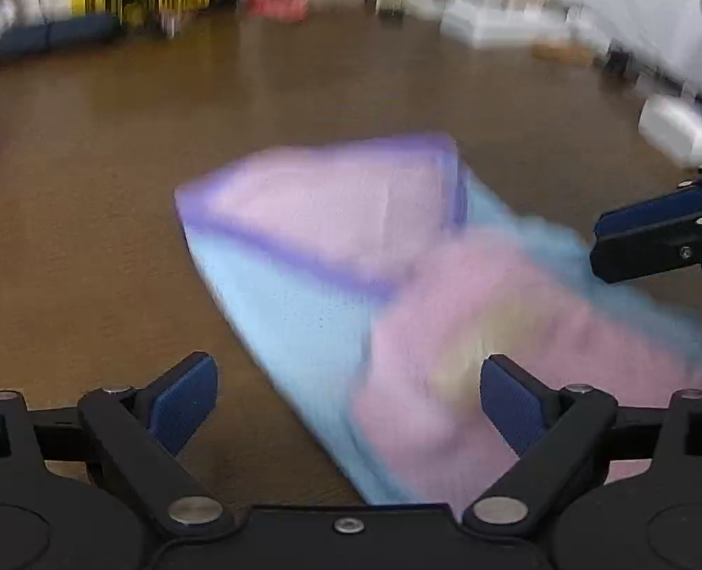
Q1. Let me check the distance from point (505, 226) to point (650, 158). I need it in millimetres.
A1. Approximately 201 millimetres

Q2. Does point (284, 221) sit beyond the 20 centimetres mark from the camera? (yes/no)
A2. Yes

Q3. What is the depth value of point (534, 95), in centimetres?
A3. Approximately 42.9 centimetres

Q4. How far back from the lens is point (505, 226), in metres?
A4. Approximately 0.267 metres

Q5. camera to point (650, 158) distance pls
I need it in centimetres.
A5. Approximately 36.4 centimetres

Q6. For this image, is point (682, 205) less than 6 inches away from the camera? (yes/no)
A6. No

